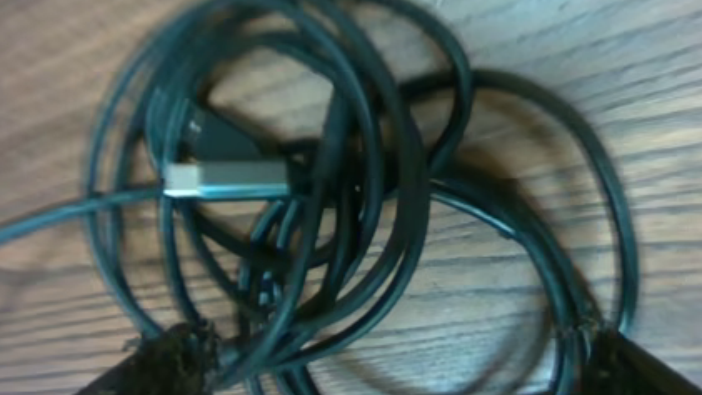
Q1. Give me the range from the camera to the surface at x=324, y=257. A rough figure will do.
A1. roughly 16 cm

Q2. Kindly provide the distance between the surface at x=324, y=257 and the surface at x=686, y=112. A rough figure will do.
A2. roughly 11 cm

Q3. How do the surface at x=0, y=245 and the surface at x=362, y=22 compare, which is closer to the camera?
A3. the surface at x=362, y=22

